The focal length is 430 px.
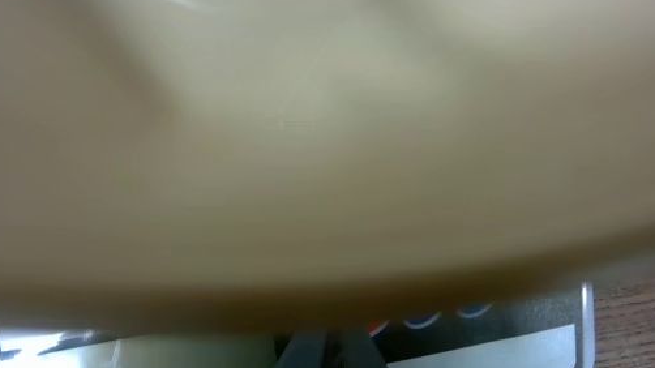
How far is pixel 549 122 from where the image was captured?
139 millimetres

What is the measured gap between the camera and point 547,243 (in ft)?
0.458

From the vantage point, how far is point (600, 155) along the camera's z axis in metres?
0.141

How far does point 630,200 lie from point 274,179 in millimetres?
123

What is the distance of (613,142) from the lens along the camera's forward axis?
0.463 feet

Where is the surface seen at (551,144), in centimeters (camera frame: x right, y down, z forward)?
(7.5, -1.3, 14.0)

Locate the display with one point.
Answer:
(116, 364)

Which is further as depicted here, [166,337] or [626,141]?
[626,141]

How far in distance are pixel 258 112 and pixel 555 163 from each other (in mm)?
100

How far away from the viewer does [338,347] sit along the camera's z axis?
0.246ft

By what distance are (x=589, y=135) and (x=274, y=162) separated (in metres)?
0.106

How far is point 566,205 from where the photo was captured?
14.2cm

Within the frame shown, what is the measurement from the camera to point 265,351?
10.4 cm

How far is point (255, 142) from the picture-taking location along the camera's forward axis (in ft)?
0.433

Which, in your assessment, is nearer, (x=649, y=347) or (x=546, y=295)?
(x=546, y=295)

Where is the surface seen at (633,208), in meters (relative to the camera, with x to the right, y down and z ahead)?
(0.107, 0.008, 0.144)

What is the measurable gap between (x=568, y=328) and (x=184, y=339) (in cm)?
10.1
